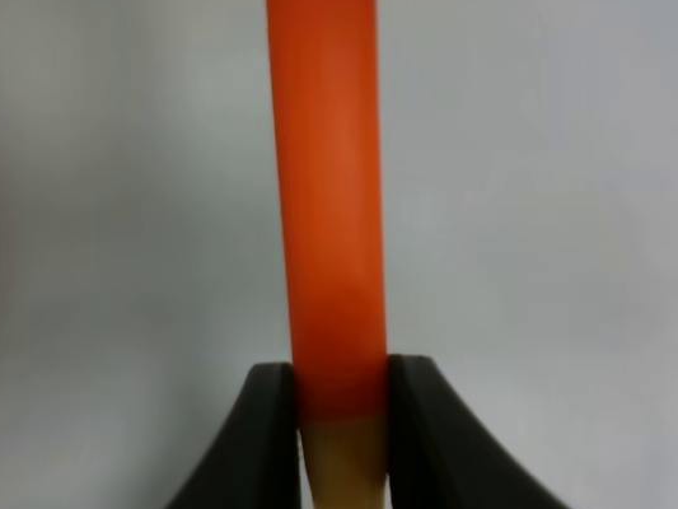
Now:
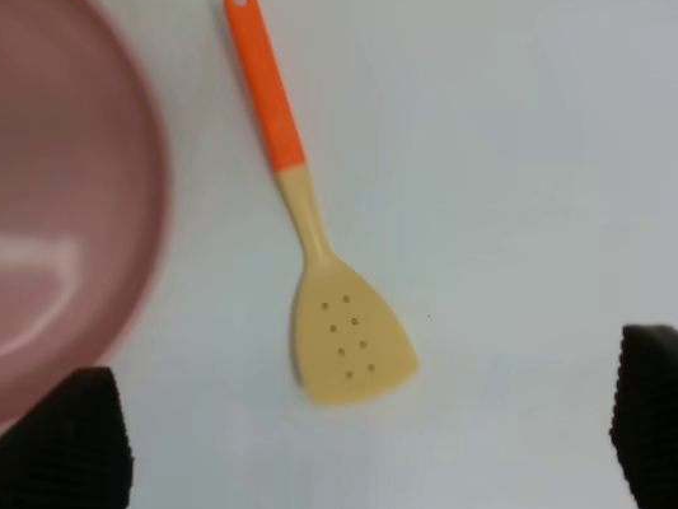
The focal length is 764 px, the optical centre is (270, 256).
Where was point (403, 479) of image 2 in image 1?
[457, 360]
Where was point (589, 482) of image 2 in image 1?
out of view
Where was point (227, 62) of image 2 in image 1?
out of view
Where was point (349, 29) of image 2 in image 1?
out of view
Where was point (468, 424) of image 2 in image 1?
[530, 258]
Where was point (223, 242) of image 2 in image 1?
[101, 99]
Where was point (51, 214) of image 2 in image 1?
out of view
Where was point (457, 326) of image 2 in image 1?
[477, 123]
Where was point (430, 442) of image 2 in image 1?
[481, 298]
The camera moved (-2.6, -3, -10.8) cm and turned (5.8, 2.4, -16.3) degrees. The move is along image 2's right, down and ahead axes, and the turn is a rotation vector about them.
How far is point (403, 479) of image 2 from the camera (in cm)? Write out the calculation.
In image 1: (457, 360)
Lens distortion: small
Corrected for the turn = (457, 360) rotated by (-5.8, -2.4, 16.3) degrees = (379, 483)
Shift in x = 379 - 403 = -24 px
Pixels from centre = 379 - 270 = 109 px
Depth = (focal length * move right - pixels from centre * move ahead) / shift = (764 * (-2.6) - 109 * (-10.8)) / (-24) = (-1986.4 - (-1177.2)) / (-24) = -809.2 / (-24) = 33.7 cm
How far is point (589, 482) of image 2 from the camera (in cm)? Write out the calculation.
In image 1: out of view, so can't triangulate
Estimated depth ~ 34.2 cm
